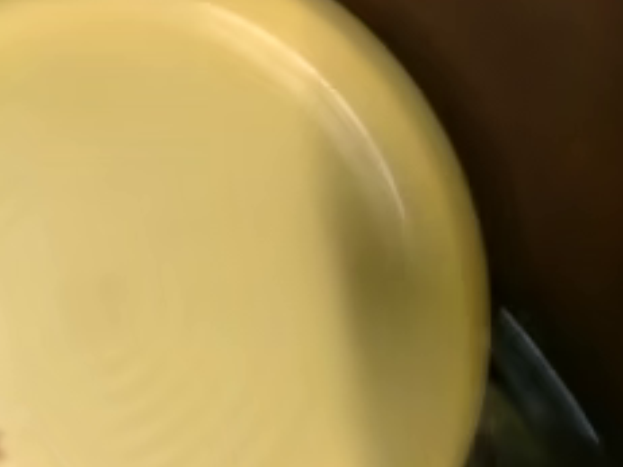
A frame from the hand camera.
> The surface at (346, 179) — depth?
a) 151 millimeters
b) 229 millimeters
b
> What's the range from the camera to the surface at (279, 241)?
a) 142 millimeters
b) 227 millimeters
b
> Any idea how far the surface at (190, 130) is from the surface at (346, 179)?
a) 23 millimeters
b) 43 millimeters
b
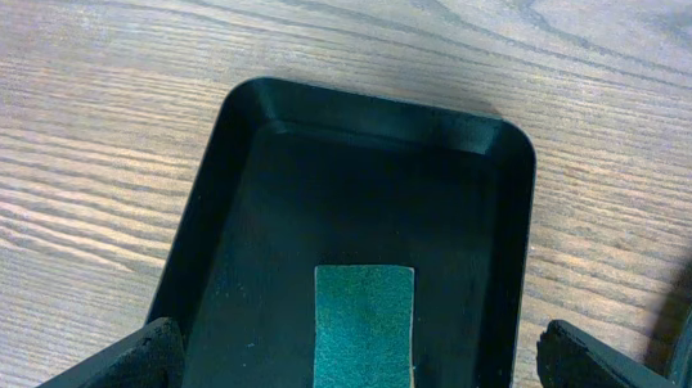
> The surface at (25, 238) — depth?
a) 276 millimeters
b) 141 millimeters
a
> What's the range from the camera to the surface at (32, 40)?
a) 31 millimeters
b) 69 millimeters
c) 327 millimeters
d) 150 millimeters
c
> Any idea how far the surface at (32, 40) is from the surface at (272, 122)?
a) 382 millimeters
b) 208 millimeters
b
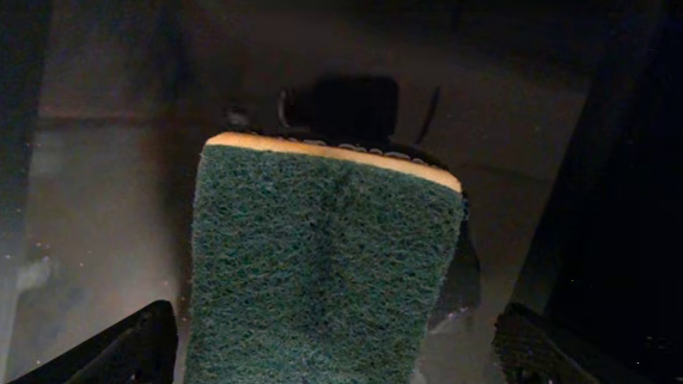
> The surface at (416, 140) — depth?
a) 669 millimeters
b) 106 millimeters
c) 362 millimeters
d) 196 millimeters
b
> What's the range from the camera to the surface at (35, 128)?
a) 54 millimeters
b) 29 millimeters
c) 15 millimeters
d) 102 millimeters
d
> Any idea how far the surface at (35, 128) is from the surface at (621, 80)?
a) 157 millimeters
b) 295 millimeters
a
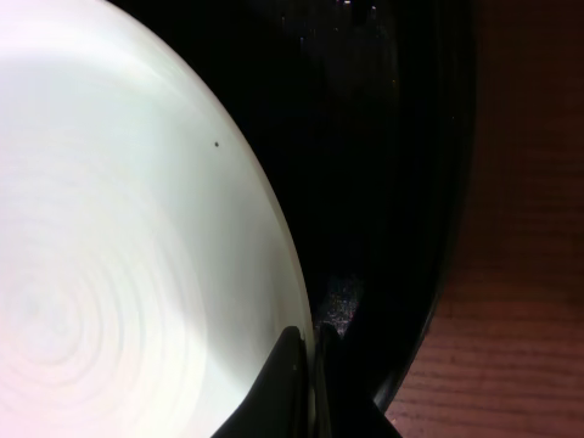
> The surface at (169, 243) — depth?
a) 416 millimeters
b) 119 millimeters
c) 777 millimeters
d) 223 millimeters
b
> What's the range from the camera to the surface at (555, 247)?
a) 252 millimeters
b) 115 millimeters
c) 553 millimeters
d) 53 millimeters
b
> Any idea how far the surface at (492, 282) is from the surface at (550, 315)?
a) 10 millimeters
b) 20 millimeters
b
